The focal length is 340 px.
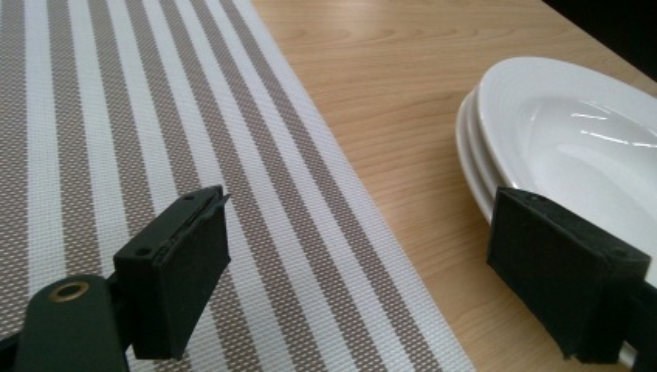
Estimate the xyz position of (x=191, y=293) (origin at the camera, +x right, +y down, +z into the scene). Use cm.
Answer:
(-3.0, 2.4, 7.3)

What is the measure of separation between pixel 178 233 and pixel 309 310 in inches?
3.31

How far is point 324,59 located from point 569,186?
18.7 cm

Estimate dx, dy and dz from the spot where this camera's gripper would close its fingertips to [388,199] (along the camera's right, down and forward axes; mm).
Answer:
(23, 1, 75)

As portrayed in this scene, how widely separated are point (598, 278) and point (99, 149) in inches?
7.56

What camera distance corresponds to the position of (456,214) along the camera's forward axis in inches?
7.60

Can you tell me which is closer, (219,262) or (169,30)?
(219,262)

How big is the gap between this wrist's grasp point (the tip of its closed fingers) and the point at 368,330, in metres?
0.061

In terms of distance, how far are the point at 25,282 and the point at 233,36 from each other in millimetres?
192

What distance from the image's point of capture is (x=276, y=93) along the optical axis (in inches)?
8.52

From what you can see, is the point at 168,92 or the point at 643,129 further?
the point at 643,129

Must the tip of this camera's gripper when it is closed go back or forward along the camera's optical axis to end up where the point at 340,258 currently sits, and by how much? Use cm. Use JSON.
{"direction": "forward", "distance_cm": 4.5}

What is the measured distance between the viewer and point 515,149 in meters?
0.164

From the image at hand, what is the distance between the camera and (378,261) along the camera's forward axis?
161mm

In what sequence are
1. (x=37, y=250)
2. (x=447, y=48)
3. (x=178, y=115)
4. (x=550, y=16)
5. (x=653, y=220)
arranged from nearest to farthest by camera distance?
(x=37, y=250) < (x=178, y=115) < (x=653, y=220) < (x=447, y=48) < (x=550, y=16)

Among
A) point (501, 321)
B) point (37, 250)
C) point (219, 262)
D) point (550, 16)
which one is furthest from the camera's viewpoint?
point (550, 16)

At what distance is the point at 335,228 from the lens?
0.167 m

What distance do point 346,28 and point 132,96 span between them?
0.187 meters

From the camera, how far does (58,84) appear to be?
7.01 inches

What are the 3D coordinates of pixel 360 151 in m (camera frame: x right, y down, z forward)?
(0.020, -0.021, 0.204)

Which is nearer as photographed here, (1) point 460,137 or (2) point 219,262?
(2) point 219,262

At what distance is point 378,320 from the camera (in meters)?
0.144

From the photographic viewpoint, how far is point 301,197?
6.80 inches

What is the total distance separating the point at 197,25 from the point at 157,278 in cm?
22.9

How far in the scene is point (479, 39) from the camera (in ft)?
1.167

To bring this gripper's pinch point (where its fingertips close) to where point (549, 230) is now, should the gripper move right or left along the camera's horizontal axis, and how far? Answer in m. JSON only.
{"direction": "right", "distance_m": 0.039}

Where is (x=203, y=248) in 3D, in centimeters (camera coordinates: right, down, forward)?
(-2.9, 1.5, 7.8)
